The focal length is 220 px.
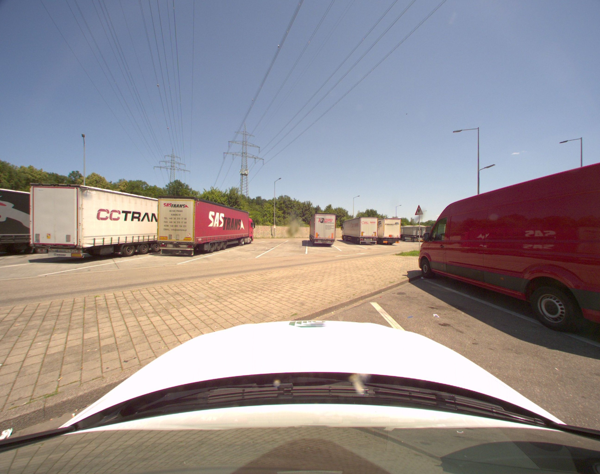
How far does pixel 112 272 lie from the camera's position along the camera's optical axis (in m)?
9.75

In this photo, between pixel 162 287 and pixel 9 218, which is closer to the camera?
pixel 162 287

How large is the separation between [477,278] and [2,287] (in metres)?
13.4

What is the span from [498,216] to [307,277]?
515cm

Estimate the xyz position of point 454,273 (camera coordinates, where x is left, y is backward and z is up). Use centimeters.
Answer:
(-421, -627, -104)

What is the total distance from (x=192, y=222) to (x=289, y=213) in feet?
139

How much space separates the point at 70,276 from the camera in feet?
28.0

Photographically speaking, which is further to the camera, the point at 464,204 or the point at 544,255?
the point at 464,204

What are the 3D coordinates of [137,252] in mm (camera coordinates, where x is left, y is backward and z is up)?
(11609, -15630, -1164)

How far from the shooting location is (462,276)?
5.96 metres

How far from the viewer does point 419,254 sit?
8.59 metres

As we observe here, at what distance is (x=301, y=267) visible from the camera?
944cm

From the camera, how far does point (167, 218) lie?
593 inches

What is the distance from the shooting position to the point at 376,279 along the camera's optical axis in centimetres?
739

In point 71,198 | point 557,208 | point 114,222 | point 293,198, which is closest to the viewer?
point 557,208

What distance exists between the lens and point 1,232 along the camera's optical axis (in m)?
13.2

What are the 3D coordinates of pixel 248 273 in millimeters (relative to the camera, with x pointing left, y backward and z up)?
(1955, -7822, -1317)

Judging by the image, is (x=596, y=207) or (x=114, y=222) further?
(x=114, y=222)

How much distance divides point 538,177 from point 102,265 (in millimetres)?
16443

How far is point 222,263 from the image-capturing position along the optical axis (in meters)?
12.5

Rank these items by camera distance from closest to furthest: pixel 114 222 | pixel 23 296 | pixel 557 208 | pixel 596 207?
pixel 596 207 < pixel 557 208 < pixel 23 296 < pixel 114 222

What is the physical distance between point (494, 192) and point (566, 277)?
2271mm

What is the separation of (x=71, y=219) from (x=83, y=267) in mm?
2685
